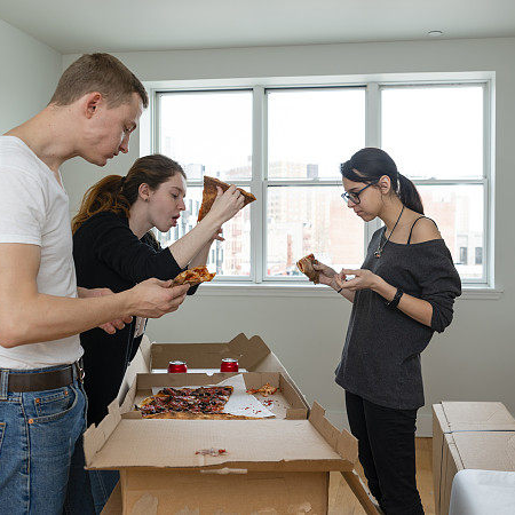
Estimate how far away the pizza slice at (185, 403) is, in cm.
173.3
